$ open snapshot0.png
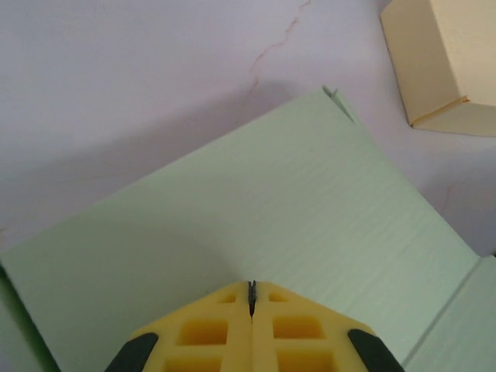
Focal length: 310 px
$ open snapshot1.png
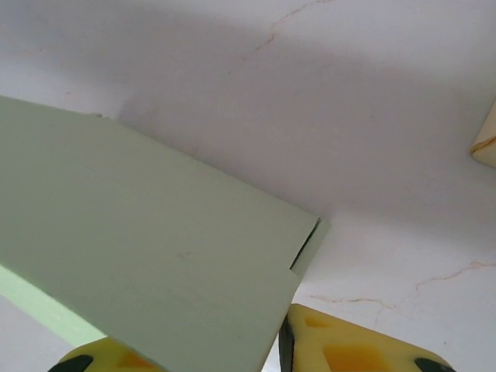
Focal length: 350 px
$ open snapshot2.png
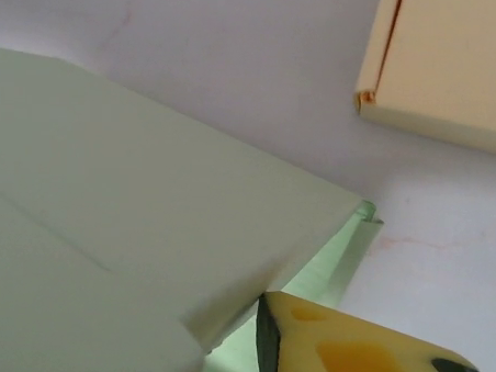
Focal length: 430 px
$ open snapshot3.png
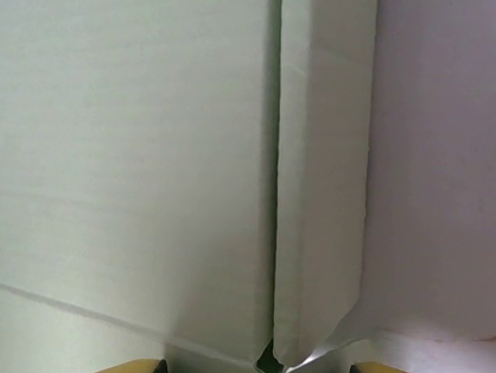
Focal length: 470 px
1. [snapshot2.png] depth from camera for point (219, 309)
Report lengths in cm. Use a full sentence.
Point (219, 309) lies at roughly 8.4 cm from the camera.
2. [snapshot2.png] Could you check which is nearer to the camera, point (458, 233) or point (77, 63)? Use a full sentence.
The nearer to the camera, of point (458, 233) and point (77, 63), is point (458, 233).
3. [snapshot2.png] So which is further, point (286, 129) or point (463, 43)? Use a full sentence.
Between point (286, 129) and point (463, 43), the greater distance from the camera belongs to point (286, 129).
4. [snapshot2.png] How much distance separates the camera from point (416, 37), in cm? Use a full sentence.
The camera is separated from point (416, 37) by 14.5 cm.
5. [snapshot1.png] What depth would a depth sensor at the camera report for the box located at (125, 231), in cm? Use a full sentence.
The estimated depth of the box located at (125, 231) from the camera is 10.3 cm.
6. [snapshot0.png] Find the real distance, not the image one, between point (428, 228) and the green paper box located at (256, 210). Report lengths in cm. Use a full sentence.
Measured in 3D, the distance from point (428, 228) to the green paper box located at (256, 210) is 7.4 cm.
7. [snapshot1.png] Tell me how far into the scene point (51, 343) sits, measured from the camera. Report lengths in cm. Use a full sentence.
In camera coordinates, point (51, 343) has a depth of 22.8 cm.
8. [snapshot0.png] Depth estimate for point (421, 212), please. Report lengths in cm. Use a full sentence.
The camera is separated from point (421, 212) by 12.8 cm.
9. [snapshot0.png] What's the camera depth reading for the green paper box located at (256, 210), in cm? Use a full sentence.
The depth of the green paper box located at (256, 210) is 11.1 cm.
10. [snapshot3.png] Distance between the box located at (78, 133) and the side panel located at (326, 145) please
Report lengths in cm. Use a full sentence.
The straight-line distance between the box located at (78, 133) and the side panel located at (326, 145) is 5.4 cm.
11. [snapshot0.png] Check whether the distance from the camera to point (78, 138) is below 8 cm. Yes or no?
no
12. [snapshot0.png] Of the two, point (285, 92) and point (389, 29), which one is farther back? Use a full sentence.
Seen from the camera, of point (285, 92) and point (389, 29) the further one is point (389, 29).
